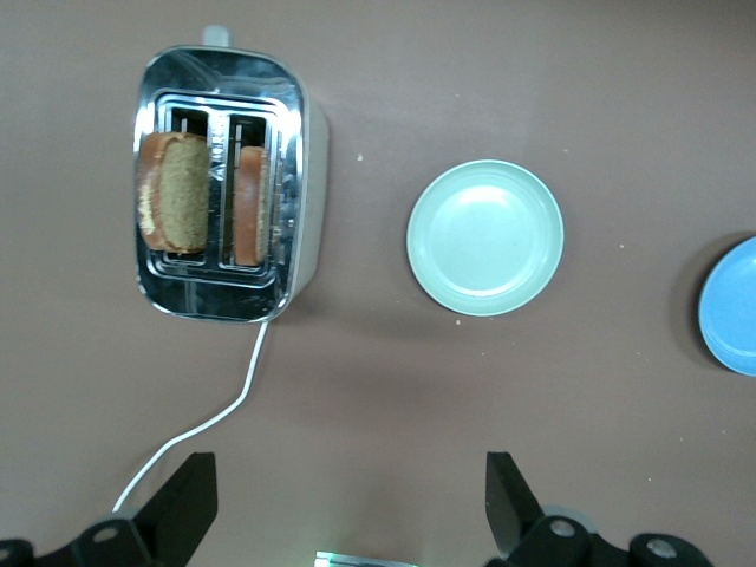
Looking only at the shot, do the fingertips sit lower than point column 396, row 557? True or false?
false
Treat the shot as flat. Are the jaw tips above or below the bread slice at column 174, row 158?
below
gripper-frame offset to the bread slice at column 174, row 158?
16.7 centimetres to the left, 15.2 centimetres up and 23.6 centimetres forward
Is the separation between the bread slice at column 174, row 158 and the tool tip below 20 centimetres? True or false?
false
